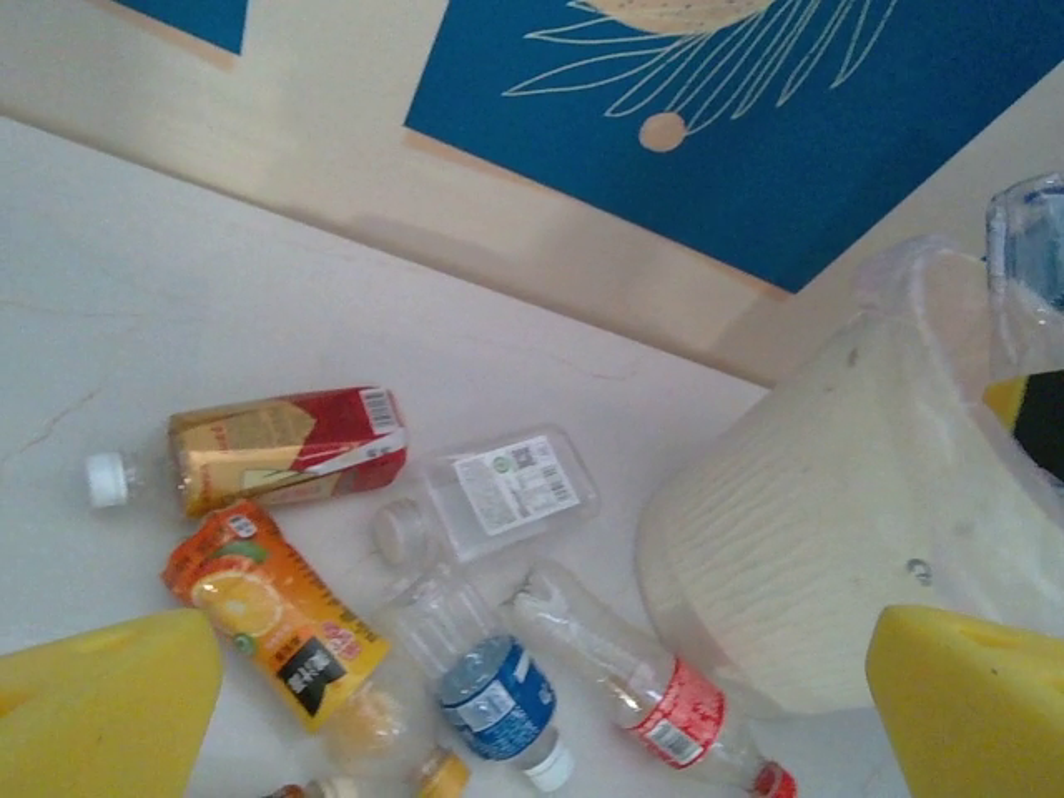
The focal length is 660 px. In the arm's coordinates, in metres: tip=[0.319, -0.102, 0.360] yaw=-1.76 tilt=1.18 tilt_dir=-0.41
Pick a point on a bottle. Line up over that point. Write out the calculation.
Bottle: pixel (662, 702)
Going straight down, the gripper lands: below the picture
Offset right in the picture ≈ 0.238 m
Offset up in the picture ≈ 0.079 m
Picture right, in the arm's axes = (cos(yaw), sin(yaw)) = (cos(-1.76), sin(-1.76)) = (-0.188, -0.982)
Picture up, in the arm's axes = (-sin(yaw), cos(yaw)) = (0.982, -0.188)
Move = offset right · picture right + offset up · picture up = 0.238 · (-0.188, -0.982) + 0.079 · (0.982, -0.188) = (0.033, -0.249) m
Goal = tip + move = (0.319, -0.102) + (0.033, -0.249) = (0.352, -0.351) m
Length of the move = √(0.033² + (-0.249)²) = 0.251 m
Lined up already (within 0.02 m)? 0.251 ≥ 0.02, so no
